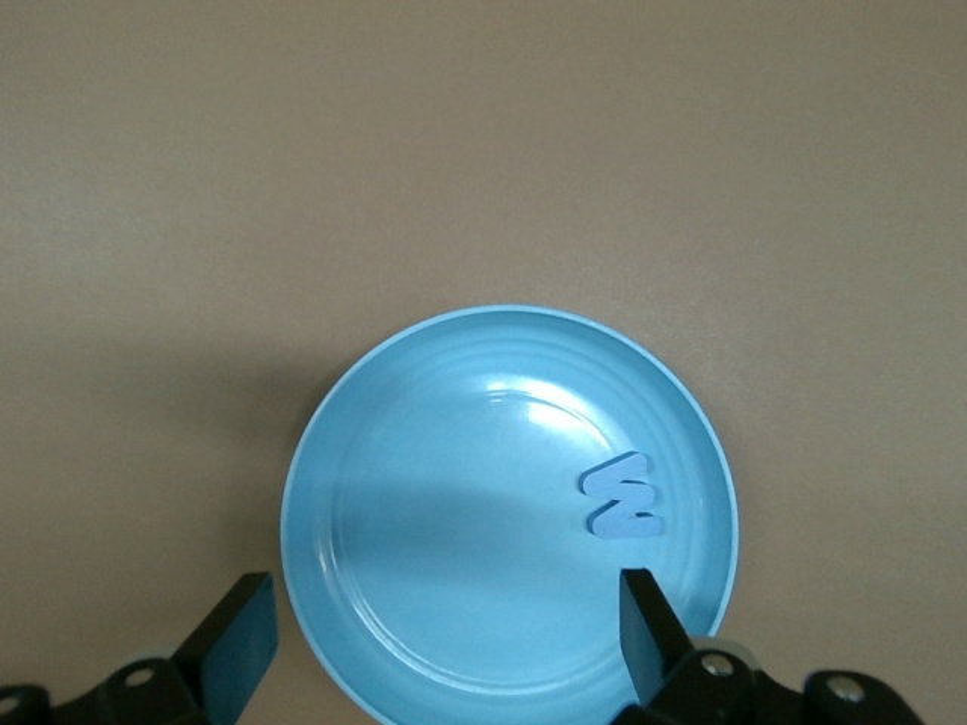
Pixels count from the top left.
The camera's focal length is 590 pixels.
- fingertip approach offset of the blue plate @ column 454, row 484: 11 centimetres
